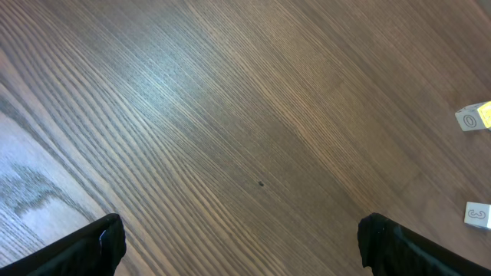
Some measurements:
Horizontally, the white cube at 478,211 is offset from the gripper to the right.
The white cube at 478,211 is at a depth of 13.1 inches.
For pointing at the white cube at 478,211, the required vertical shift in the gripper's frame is down.
